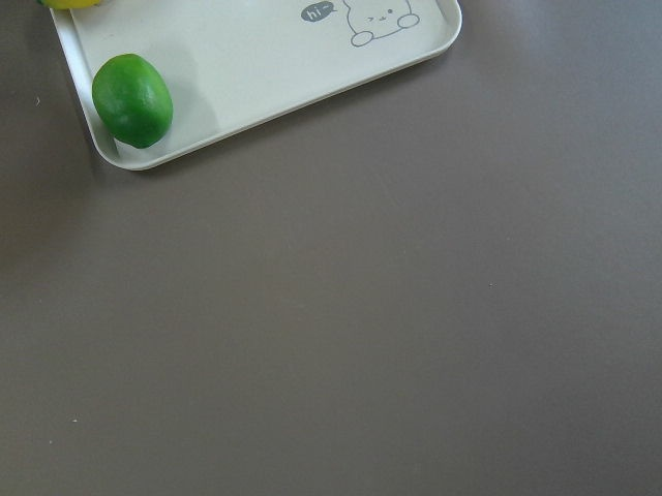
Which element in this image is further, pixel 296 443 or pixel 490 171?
pixel 490 171

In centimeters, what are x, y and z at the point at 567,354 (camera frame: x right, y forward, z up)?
(16.8, 34.3, -7.4)

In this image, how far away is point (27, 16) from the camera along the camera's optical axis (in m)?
0.404

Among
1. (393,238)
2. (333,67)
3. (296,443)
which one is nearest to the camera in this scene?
(296,443)

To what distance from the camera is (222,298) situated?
1.169 feet

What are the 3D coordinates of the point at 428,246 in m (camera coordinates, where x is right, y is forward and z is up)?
(0.073, 0.360, 0.003)

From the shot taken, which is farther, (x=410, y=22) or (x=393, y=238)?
(x=410, y=22)

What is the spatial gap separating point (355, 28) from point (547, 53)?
0.513 ft

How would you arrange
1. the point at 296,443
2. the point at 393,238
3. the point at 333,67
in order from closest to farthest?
the point at 296,443 → the point at 393,238 → the point at 333,67

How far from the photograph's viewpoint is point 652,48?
0.385 m

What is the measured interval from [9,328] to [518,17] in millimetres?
466

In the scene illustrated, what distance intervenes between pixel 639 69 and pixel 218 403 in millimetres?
415

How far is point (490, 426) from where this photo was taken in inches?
13.19

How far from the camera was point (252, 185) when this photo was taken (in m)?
0.372

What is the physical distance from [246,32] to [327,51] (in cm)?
6.9

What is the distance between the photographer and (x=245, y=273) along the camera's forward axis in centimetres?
35.9

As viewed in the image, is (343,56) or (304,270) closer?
(304,270)

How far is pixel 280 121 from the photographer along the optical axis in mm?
382

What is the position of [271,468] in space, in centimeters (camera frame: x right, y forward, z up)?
(-4.2, 33.3, -15.1)

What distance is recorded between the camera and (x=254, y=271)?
1.179 ft

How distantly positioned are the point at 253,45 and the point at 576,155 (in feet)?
0.884

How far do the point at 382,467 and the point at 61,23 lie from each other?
0.427 m

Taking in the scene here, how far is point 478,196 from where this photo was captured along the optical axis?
366mm
